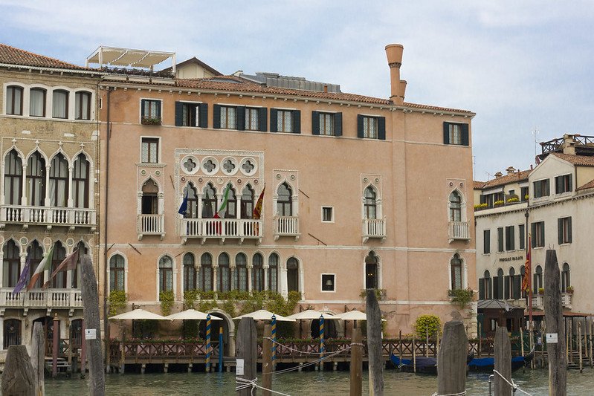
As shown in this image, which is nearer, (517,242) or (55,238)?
(55,238)

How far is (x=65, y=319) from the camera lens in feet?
114

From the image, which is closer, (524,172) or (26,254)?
(26,254)

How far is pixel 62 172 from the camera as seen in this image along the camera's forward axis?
35.5 m

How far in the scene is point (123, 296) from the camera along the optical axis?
116 ft

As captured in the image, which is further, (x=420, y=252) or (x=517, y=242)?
(x=517, y=242)

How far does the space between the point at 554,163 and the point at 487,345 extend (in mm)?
12399

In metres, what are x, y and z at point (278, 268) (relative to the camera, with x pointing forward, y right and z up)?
(37.88, -0.65, -2.46)

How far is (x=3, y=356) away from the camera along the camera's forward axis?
30453 millimetres

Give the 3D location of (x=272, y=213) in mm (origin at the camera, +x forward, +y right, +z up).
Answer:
(37844, -853, -543)

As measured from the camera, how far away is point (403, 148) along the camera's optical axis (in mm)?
39969

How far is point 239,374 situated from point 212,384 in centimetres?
1647

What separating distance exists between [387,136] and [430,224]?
142 inches

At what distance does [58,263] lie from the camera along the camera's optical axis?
35094mm

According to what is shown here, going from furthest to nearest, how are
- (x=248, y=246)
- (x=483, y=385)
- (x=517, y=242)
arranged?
(x=517, y=242) → (x=248, y=246) → (x=483, y=385)

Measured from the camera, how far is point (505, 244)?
5050 centimetres

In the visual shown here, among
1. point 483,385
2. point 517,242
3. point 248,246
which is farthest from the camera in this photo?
point 517,242

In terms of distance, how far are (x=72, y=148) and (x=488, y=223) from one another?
23.3 metres

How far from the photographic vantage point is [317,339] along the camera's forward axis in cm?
3597

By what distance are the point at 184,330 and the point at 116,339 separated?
241 centimetres

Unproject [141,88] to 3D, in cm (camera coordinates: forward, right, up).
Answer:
(3647, -521, 366)

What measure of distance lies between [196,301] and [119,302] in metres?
2.63

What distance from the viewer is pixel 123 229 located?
118 ft
